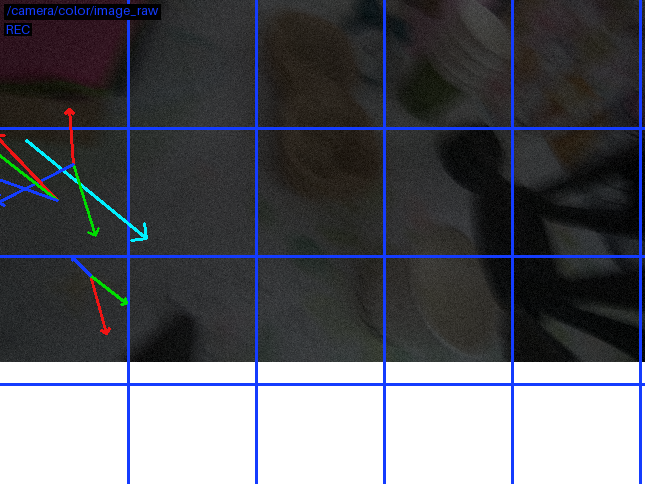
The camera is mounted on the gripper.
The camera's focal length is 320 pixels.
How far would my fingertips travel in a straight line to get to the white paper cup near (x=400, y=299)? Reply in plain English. The gap is 0.161 m.
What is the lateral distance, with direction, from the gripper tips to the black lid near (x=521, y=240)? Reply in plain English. 0.094 m right, roughly.
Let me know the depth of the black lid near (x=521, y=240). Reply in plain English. 0.171 m, roughly.
